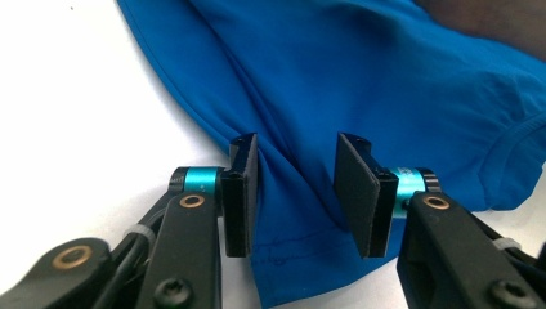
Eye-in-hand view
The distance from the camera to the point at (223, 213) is 7.7 centimetres.
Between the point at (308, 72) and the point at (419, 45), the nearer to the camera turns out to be the point at (308, 72).
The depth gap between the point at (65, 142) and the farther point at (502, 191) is 2.9 centimetres.
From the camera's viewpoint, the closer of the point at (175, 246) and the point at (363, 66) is the point at (175, 246).
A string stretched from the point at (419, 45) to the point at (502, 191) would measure 10.1 centimetres.
